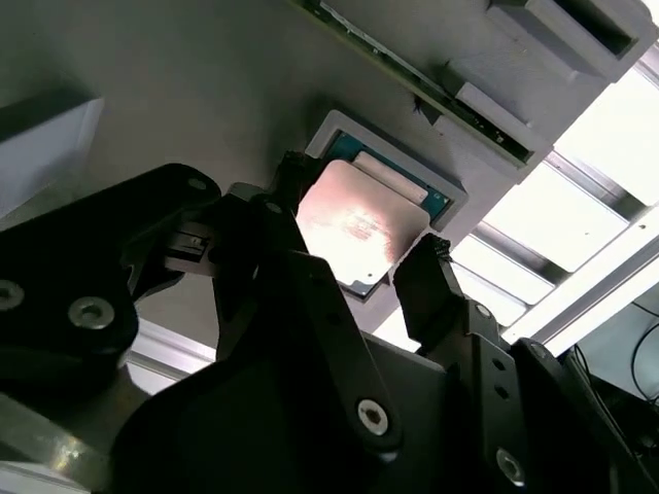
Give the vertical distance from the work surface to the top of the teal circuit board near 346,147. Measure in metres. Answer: 0.016
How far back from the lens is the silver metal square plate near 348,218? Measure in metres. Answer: 0.145
